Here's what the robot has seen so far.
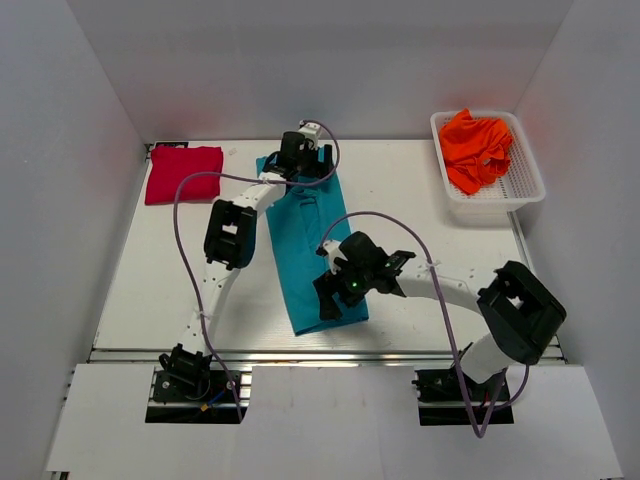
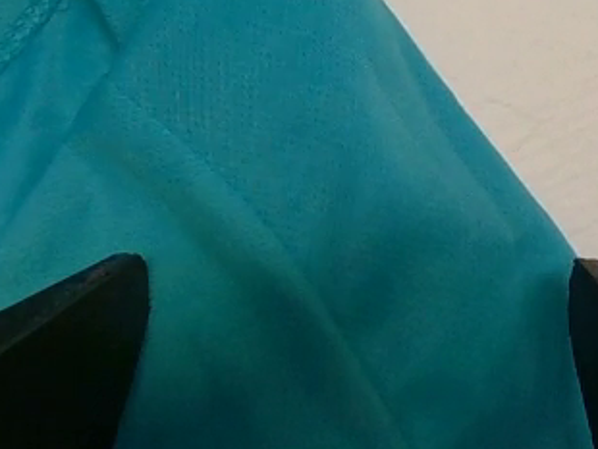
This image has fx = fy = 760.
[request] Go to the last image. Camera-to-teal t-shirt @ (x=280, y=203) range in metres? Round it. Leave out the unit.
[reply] 0.15
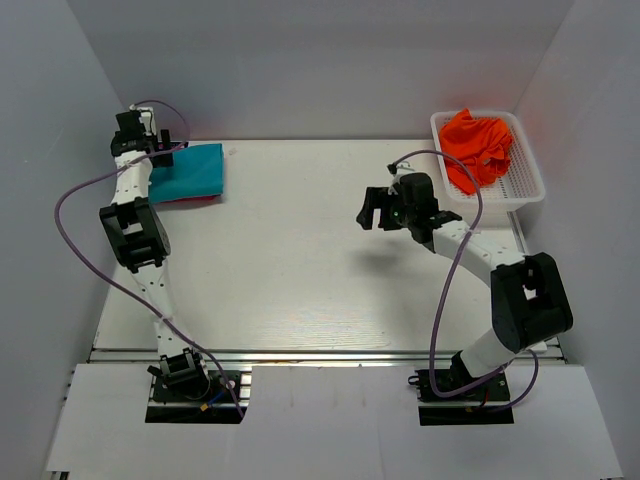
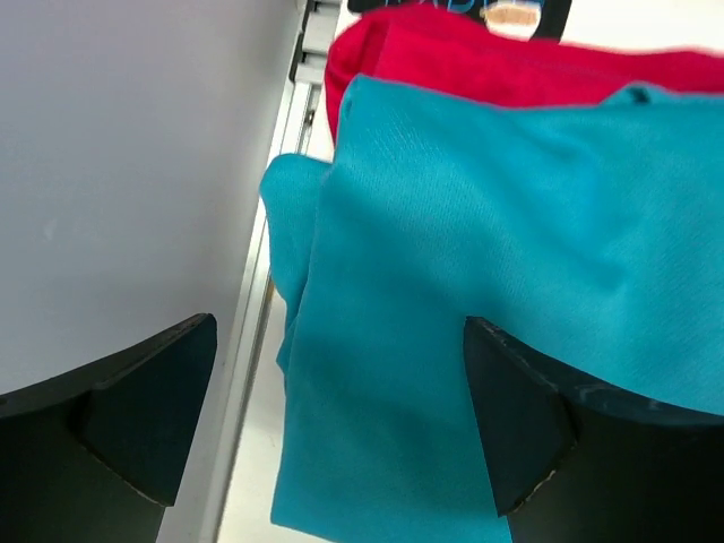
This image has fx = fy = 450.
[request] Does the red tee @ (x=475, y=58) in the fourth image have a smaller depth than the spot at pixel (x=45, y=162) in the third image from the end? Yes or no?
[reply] no
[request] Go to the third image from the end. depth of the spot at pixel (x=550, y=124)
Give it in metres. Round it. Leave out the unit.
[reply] 0.17
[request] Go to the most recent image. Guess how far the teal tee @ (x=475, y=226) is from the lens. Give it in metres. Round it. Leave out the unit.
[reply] 0.15
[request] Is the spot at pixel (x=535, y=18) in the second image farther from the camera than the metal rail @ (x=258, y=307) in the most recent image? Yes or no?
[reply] no
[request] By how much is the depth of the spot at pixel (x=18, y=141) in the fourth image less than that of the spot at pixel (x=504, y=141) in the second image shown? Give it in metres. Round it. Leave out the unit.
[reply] 0.04
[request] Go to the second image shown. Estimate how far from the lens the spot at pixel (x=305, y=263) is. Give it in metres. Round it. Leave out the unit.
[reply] 0.15
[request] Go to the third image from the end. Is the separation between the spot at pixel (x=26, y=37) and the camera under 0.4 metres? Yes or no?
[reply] yes
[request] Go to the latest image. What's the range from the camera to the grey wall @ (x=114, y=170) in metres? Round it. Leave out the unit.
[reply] 0.17
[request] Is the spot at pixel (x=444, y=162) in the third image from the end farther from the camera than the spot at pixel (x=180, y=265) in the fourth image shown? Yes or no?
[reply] no
